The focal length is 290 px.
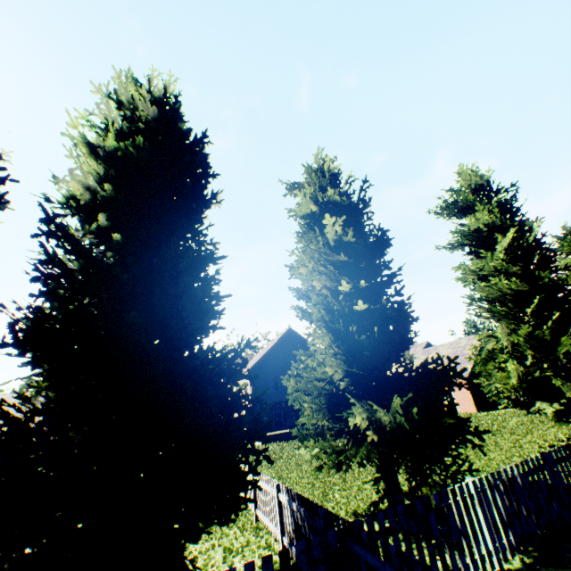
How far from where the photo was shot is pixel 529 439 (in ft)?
44.4

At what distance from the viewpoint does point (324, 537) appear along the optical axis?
448 cm

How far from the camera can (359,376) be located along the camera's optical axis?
8336 millimetres

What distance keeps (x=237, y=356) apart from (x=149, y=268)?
260 centimetres

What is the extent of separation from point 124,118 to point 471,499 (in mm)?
10615

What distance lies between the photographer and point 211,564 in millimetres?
6234

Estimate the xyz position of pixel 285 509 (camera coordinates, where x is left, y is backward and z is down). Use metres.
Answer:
(-0.01, -6.27, 4.93)

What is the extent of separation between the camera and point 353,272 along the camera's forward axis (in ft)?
30.3

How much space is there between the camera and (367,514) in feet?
25.2

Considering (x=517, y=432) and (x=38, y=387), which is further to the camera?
(x=517, y=432)

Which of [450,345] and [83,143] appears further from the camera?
[450,345]

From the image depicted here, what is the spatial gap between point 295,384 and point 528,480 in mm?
5405

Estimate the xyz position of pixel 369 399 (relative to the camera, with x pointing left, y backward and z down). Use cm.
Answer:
(-250, -846, 337)

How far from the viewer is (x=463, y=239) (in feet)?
49.3

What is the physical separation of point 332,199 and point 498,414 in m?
25.0

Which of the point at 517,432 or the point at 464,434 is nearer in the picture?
the point at 464,434

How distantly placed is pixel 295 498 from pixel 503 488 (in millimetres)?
4003

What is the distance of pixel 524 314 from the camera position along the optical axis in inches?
522

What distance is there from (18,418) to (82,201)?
157 inches

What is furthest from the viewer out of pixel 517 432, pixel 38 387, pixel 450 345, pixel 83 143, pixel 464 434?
pixel 450 345

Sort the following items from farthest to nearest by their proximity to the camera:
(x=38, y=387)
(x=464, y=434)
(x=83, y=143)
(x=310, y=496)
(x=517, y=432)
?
(x=517, y=432)
(x=310, y=496)
(x=464, y=434)
(x=83, y=143)
(x=38, y=387)

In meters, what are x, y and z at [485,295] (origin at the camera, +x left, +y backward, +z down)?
(-9.58, -13.65, 0.49)

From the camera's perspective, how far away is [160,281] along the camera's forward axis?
520cm
